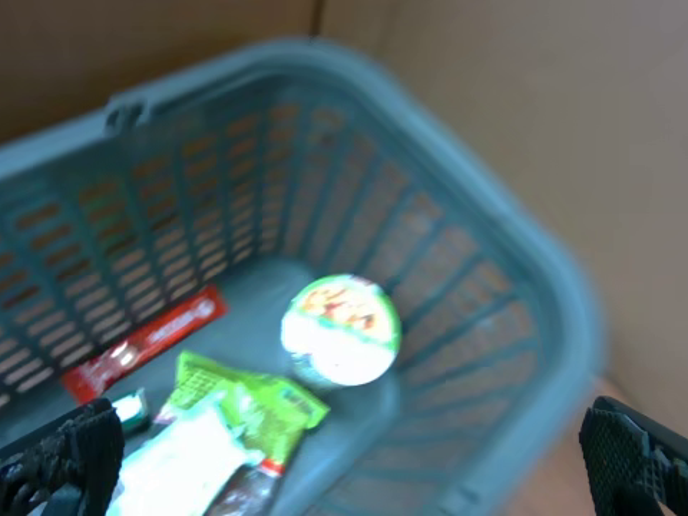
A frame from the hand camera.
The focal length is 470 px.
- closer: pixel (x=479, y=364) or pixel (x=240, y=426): pixel (x=479, y=364)
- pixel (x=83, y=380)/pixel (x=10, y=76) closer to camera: pixel (x=10, y=76)
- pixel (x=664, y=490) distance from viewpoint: 0.071 metres
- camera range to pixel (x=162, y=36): 0.385 metres
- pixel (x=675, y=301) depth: 0.459 metres
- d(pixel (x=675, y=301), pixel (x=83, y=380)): 0.576 metres
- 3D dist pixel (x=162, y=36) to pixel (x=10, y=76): 0.116 metres
